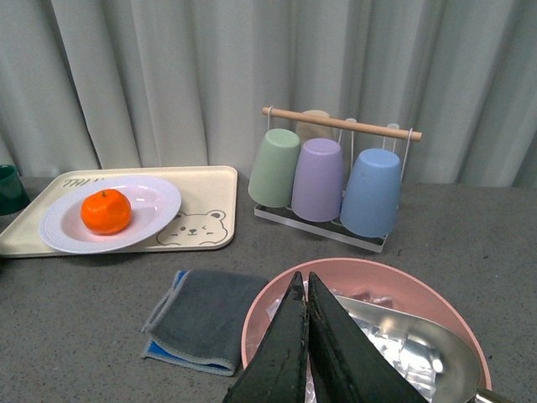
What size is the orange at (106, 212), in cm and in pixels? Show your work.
True size ≈ 7.1 cm
Endpoints: (99, 192), (113, 233)
Size in pixels = √((113 - 99)² + (233 - 192)²) = 43 px
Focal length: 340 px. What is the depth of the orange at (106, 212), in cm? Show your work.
Distance = focal length · true size / size in pixels = 340 · 7.1 / 43 = 56.1 cm
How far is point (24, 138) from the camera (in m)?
0.70
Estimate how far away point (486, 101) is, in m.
0.65
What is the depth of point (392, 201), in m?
0.45
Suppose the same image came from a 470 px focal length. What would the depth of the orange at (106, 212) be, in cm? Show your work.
Distance = focal length · true size / size in pixels = 470 · 7.1 / 43 = 77.6 cm
